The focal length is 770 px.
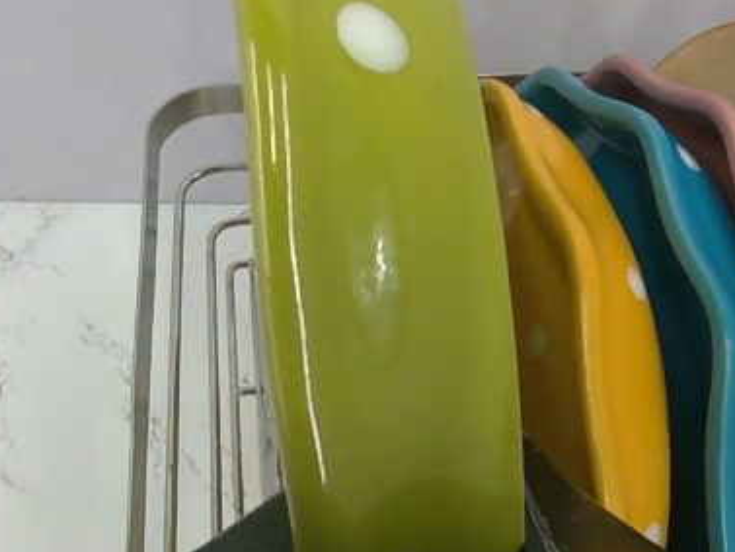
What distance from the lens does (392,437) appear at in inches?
2.96

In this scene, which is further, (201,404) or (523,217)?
(201,404)

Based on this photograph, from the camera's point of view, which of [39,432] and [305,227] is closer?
[305,227]

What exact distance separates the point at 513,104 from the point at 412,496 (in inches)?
4.29

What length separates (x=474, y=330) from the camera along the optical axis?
0.257 feet

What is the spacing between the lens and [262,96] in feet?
0.25

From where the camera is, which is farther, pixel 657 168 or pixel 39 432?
pixel 39 432

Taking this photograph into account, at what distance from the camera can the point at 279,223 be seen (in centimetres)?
7.5

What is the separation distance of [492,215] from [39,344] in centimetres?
31.8

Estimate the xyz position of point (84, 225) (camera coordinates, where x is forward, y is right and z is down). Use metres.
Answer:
(0.391, -0.138, -0.024)

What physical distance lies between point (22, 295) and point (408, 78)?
33.3 cm

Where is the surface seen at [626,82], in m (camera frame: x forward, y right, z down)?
(0.188, 0.065, -0.048)

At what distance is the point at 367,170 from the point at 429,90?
12mm

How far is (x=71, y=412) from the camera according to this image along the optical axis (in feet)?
1.10

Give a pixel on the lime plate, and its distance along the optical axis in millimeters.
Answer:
[381,248], 76 millimeters

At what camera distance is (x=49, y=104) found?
1.131ft

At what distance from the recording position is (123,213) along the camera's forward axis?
39.5 cm

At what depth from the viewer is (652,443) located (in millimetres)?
131

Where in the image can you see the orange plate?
(593, 344)
